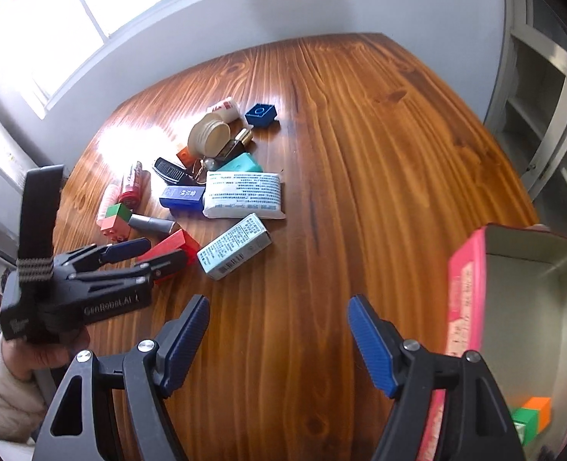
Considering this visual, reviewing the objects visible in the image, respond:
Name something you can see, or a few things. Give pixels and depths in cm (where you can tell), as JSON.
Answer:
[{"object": "green-and-orange brick", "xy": [531, 422]}, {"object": "pink box", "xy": [470, 281], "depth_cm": 12.3}]

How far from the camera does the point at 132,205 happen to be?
0.287 metres

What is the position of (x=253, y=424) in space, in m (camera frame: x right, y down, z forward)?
(-0.023, 0.157, 0.142)

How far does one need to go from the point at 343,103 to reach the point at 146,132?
1.322 feet

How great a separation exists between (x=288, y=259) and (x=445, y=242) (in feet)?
0.486

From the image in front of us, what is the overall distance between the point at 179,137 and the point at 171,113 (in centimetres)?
13.7

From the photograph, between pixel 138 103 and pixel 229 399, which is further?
pixel 138 103

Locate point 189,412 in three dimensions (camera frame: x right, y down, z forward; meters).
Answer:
(-0.084, 0.165, 0.153)

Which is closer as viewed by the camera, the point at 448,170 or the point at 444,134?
the point at 448,170

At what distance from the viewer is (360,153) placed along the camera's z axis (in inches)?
9.85

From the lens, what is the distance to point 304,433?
0.433 ft

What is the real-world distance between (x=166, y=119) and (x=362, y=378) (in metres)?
0.539

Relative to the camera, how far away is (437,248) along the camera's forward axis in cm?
18.0

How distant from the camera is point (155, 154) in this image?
1.167 ft

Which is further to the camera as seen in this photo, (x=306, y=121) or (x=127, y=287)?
(x=306, y=121)

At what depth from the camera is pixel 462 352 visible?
0.347ft

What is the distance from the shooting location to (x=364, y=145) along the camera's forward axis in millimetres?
255

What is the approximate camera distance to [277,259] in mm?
210
